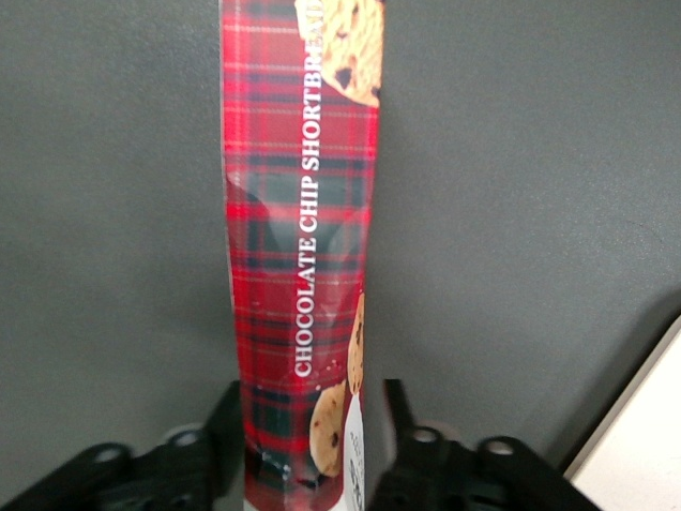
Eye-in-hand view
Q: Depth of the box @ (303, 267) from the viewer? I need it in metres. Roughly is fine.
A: Maybe 0.10 m.
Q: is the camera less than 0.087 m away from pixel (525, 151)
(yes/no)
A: no
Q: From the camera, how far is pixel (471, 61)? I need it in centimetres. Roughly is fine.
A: About 18 cm.
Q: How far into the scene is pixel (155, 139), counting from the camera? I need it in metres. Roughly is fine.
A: About 0.18 m from the camera.
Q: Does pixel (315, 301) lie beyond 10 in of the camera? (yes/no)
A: no
